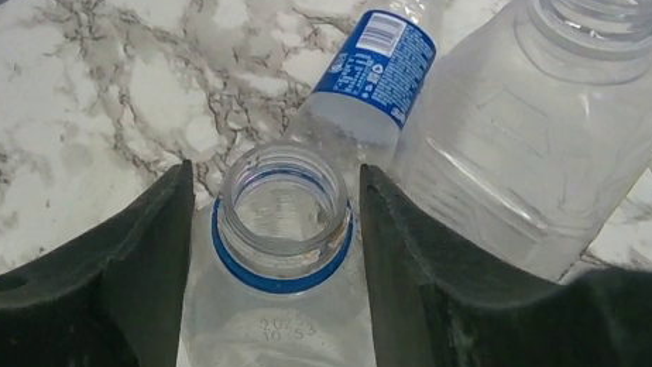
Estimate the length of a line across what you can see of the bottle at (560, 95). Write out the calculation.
Actual size ≈ 7.3 cm
Edge pixels: (477, 31), (649, 165)
Size in pixels = √((649 − 477)² + (165 − 31)²) = 218 px
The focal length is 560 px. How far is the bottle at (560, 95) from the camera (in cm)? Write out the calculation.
Distance = focal length × actual size ÷ size in pixels = 560 × 7.3 ÷ 218 = 18.8 cm
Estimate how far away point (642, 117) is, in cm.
17.4
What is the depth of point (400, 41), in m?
0.378
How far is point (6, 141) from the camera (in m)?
0.413
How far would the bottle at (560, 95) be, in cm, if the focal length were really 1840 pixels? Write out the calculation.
Distance = focal length × actual size ÷ size in pixels = 1840 × 7.3 ÷ 218 = 61.6 cm
